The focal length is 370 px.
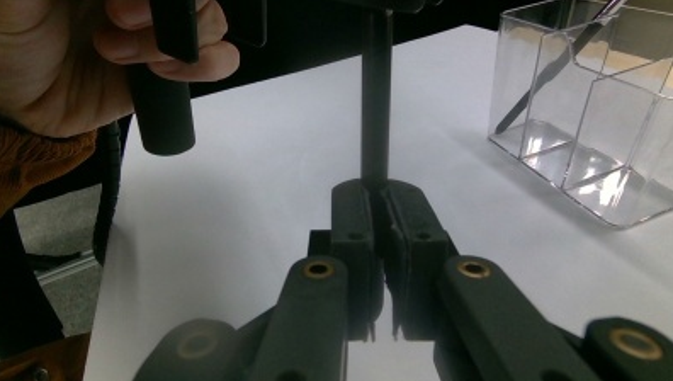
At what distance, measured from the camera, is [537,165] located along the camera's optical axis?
25.9 cm

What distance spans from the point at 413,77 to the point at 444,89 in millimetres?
49

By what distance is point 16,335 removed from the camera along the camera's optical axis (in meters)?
0.406

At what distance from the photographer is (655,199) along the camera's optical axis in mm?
210

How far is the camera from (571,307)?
0.601ft

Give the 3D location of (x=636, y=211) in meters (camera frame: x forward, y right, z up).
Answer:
(0.212, 0.175, -0.012)

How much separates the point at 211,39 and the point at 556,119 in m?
0.206

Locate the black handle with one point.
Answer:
[376, 94]

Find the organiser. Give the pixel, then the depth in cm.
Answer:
(602, 113), 19.7 cm

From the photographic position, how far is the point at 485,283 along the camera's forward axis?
66 mm

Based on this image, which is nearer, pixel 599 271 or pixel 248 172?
pixel 599 271

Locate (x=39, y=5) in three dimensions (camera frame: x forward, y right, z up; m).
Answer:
(0.136, -0.109, 0.068)

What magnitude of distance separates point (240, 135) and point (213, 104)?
0.101 m

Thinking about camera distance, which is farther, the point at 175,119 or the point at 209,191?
the point at 209,191

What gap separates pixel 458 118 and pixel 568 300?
199mm

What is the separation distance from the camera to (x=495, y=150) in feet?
0.967

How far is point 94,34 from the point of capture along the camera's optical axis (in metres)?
0.160

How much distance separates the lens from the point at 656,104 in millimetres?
169

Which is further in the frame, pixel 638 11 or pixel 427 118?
pixel 427 118
